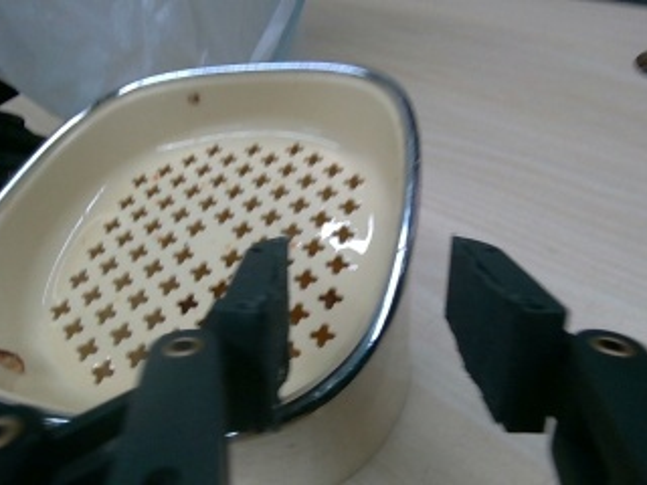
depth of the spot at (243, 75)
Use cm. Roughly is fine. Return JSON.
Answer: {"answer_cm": 18}
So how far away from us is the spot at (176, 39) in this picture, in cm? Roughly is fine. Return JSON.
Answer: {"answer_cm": 25}
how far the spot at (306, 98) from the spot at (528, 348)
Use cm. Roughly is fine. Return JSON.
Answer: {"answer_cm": 14}
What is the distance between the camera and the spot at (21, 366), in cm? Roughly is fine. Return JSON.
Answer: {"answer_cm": 14}
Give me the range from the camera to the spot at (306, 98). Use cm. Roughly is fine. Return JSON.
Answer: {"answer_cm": 18}
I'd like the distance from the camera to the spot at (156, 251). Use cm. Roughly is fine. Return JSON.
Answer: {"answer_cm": 17}
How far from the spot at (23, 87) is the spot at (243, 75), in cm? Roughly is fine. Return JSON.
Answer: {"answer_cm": 17}
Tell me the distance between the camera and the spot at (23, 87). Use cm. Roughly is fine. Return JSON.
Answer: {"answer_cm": 26}
